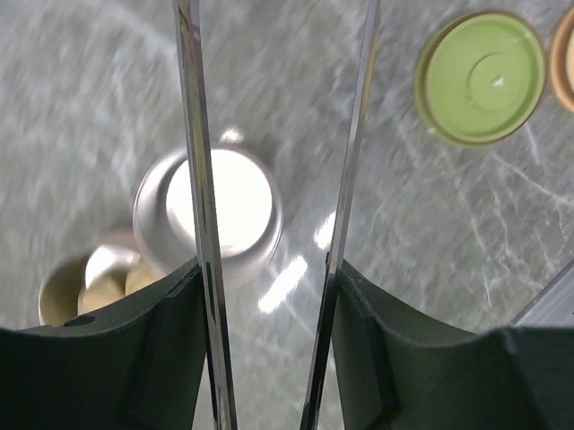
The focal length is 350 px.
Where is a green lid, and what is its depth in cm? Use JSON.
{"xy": [479, 84], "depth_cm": 30.7}
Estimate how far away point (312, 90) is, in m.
0.314
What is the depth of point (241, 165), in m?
0.327
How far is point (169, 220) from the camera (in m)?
0.337
